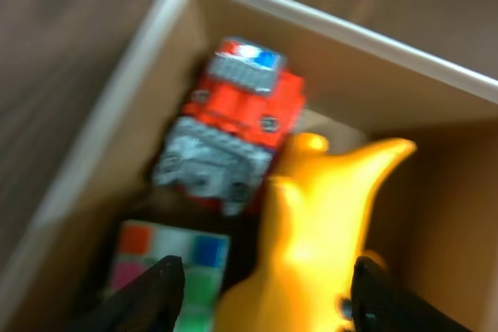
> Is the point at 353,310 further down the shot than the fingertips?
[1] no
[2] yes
[2]
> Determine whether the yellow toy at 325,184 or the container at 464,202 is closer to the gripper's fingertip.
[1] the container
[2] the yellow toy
[2]
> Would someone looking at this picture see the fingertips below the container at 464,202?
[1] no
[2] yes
[2]
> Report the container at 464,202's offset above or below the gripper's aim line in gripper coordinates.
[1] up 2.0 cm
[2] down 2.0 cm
[2]
